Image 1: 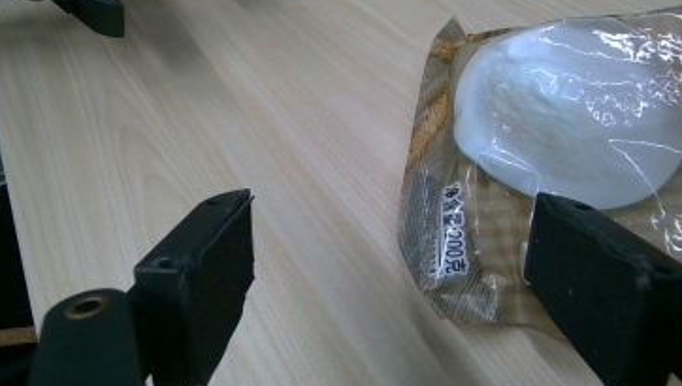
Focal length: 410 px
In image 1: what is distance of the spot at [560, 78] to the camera 0.155 m
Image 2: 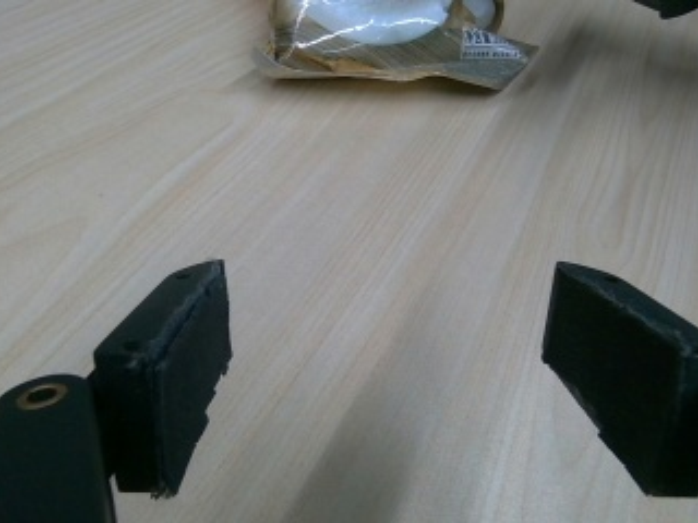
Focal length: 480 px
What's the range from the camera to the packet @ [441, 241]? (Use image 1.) 0.143 m
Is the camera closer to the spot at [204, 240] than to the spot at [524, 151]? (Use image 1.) yes
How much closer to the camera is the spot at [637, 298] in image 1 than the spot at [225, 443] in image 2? 0.061 m
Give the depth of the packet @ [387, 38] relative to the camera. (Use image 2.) 0.214 m
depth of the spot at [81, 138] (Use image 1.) 0.238 m
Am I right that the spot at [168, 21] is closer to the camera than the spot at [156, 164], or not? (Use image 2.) no
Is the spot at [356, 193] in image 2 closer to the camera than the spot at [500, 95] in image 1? no
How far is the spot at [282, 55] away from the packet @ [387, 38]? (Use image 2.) 0.048 m
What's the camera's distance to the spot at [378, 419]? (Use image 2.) 0.136 m
